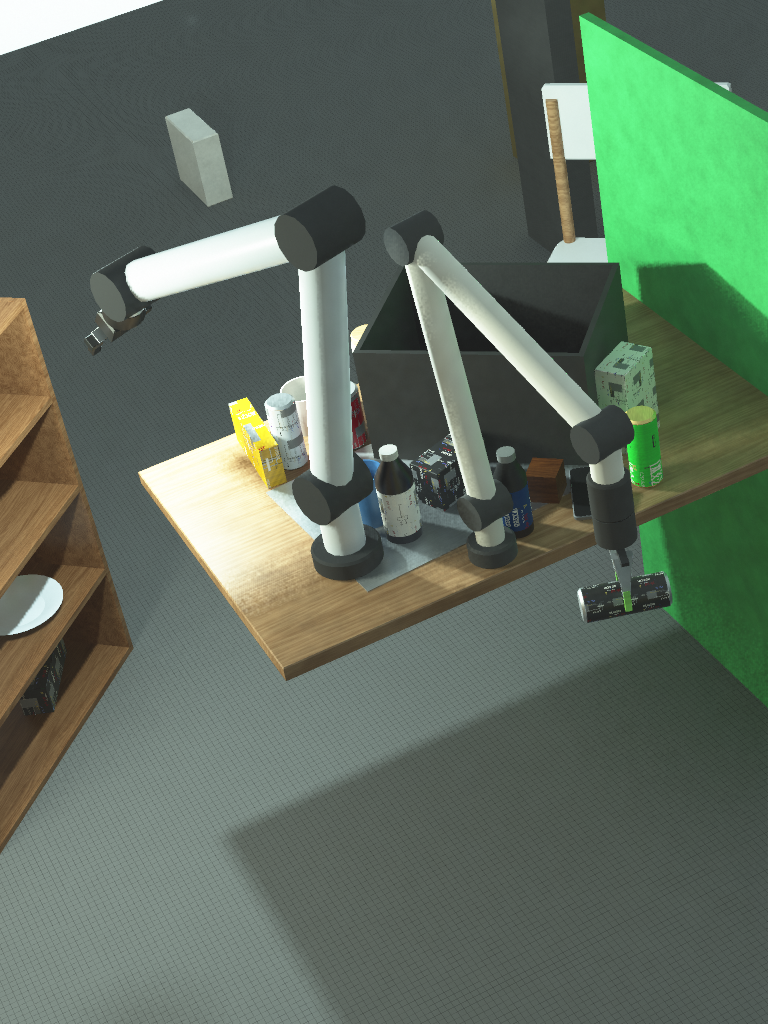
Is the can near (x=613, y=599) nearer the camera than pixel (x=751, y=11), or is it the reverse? The can near (x=613, y=599) sits closer.
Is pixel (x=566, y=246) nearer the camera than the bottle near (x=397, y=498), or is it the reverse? The bottle near (x=397, y=498) sits closer.
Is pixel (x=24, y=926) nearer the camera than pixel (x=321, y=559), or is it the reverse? Pixel (x=321, y=559) sits closer.
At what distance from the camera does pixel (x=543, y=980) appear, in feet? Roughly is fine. Looks like 12 ft.
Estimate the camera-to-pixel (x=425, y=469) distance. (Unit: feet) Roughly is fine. About 11 ft.
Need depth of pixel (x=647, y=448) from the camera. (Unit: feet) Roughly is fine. It's about 11 ft away.
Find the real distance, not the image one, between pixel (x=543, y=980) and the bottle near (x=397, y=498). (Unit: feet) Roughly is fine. 3 ft or so.
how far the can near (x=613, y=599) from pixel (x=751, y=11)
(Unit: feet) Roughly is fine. Looks like 14 ft.
